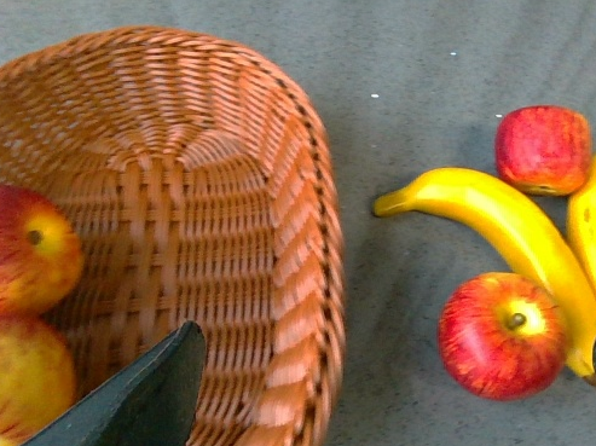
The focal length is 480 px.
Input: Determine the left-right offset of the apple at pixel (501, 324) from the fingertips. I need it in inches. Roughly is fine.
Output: About 3 inches right, I think.
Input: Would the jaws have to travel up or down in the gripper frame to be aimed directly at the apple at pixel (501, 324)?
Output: It's down.
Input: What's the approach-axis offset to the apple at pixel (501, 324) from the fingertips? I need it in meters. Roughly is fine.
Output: Estimated 0.12 meters.
